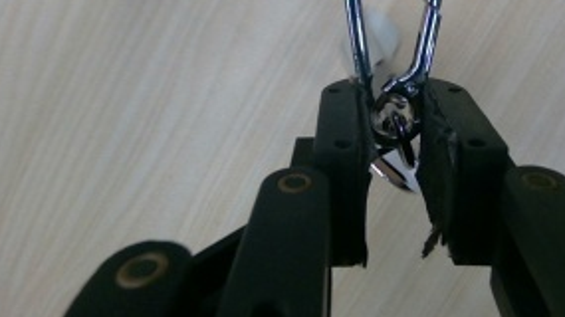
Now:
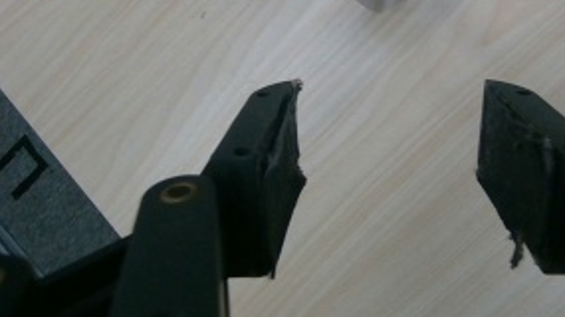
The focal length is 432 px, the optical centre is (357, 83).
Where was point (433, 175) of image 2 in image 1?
[282, 149]
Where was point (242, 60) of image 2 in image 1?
[17, 79]
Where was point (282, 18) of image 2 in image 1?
[48, 14]
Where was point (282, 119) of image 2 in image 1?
on the gripper
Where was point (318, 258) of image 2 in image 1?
hidden
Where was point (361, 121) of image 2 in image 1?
[180, 111]
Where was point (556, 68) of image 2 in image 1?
out of view
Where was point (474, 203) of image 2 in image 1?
hidden
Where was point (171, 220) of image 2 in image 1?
on the gripper
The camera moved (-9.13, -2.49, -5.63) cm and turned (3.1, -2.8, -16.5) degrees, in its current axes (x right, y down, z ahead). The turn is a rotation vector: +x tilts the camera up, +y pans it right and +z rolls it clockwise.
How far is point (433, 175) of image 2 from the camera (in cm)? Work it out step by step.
Match in image 1: (282, 149)
Lens distortion: small
Without the rotation = (282, 149) rotated by (-3.1, 2.8, 16.5) degrees = (284, 151)
Disparity in x = 284 - 433 = -149 px
Pixels from centre = 284 - 357 = -73 px
Depth = (focal length · move right - pixels from centre · move ahead) / disparity = (432 · (-9.13) - (-73) · (-5.63)) / (-149) = (-3944.16 - 410.99) / (-149) = -4355.15 / (-149) = 29.2 cm
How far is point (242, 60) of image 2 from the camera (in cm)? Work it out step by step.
Match in image 1: (17, 79)
Lens distortion: small
Without the rotation = (17, 79) rotated by (-3.1, 2.8, 16.5) degrees = (62, 12)
Disparity in x = 62 - 242 = -180 px
Pixels from centre = 62 - 357 = -295 px
Depth = (focal length · move right - pixels from centre · move ahead) / disparity = (432 · (-9.13) - (-295) · (-5.63)) / (-180) = (-3944.16 - 1660.85) / (-180) = -5605.01 / (-180) = 31.1 cm
